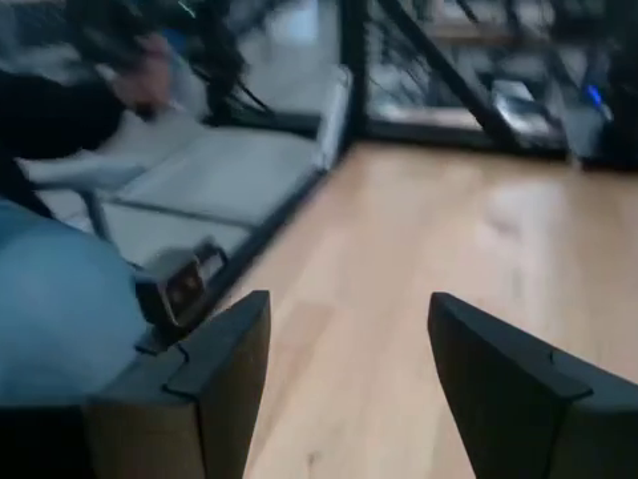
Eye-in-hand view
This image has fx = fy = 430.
the spot at x=382, y=378 compared to the spot at x=500, y=421, nearer:
the spot at x=500, y=421
sensor-to-spot at x=363, y=280 distance:
38cm
3D distance between the spot at x=77, y=386 and the spot at x=461, y=96:
54cm
range to the spot at x=196, y=274:
33cm
farther one between the spot at x=77, y=386 and the spot at x=461, y=96:
the spot at x=461, y=96
